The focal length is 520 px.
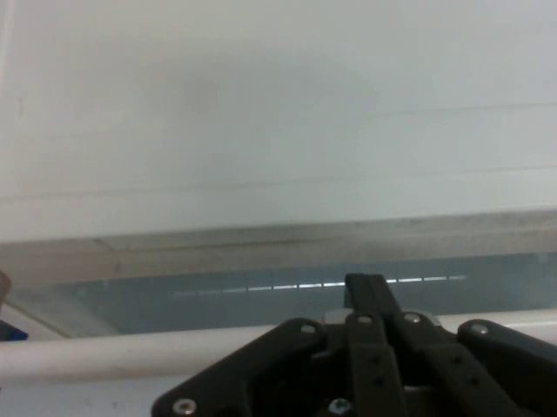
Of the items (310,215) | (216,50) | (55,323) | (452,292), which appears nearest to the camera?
(310,215)

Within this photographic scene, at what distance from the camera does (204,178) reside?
237mm

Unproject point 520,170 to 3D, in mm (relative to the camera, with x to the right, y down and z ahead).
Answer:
(107, -17, 236)

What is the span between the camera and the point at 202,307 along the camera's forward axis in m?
0.50

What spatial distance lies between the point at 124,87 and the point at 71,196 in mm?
62

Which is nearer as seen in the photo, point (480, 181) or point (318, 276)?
point (480, 181)

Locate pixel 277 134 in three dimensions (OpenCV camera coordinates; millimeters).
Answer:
(-1, -35, 246)

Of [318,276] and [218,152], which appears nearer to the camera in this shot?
[218,152]

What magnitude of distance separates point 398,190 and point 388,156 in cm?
1.7

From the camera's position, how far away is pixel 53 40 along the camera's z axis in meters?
0.27

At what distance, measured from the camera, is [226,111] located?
252mm

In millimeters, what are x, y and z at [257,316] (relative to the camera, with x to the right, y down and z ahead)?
(-21, 103, 497)

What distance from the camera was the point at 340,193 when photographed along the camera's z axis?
233 mm

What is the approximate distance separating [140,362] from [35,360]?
0.141 ft

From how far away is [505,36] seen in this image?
0.875 ft

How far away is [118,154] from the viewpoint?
0.24 m

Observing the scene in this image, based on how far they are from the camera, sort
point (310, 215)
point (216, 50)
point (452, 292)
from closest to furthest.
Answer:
point (310, 215) < point (216, 50) < point (452, 292)

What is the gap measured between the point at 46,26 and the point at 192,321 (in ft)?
0.99

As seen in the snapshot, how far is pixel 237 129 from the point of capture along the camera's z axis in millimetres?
248

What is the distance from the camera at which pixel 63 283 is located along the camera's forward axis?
26.4 cm

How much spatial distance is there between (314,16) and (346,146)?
0.08 meters

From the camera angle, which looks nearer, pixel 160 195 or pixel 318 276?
pixel 160 195
